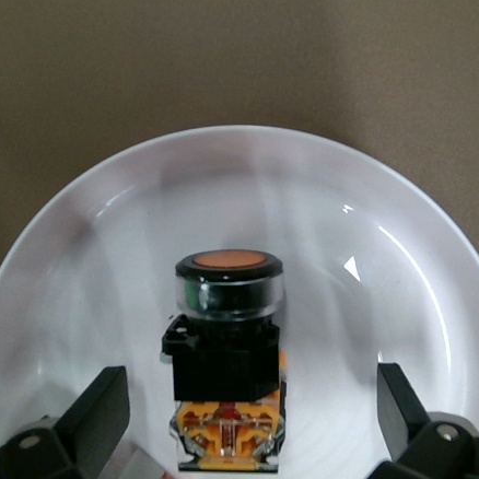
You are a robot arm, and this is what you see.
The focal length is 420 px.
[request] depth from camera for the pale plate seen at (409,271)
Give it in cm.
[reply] 15
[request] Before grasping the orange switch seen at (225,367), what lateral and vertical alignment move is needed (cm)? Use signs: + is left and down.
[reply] (1, -2)
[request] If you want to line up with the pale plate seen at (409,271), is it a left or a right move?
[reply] right
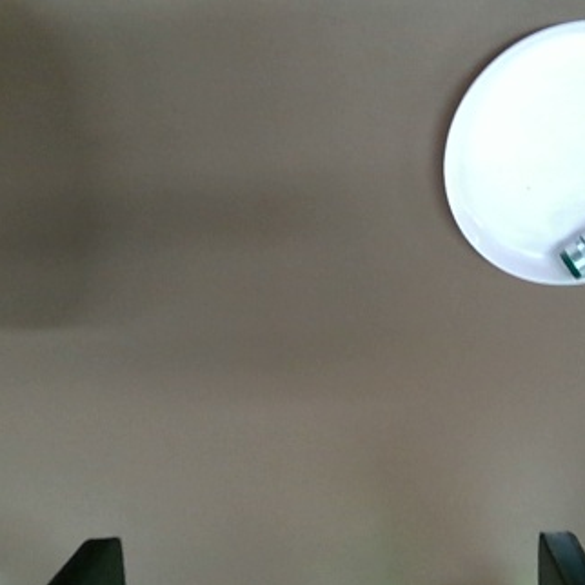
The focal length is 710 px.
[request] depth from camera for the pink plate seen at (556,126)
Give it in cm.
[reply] 49
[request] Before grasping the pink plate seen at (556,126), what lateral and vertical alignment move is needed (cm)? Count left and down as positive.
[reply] (-14, -14)
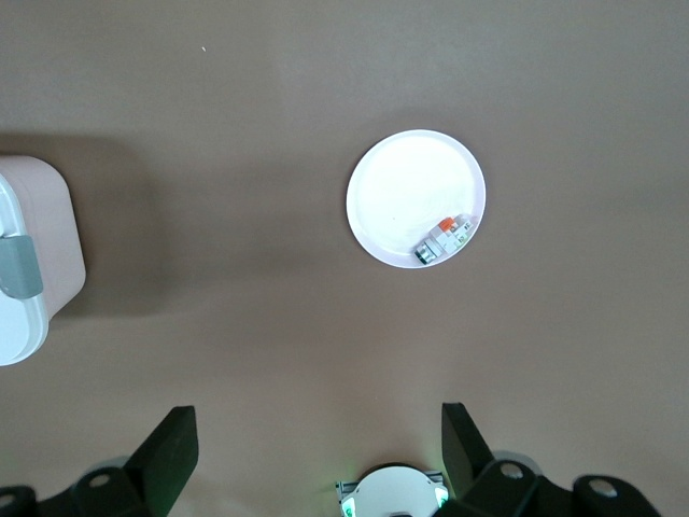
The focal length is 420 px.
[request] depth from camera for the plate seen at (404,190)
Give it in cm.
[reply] 56
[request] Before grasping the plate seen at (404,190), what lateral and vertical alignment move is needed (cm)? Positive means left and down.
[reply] (-9, -11)
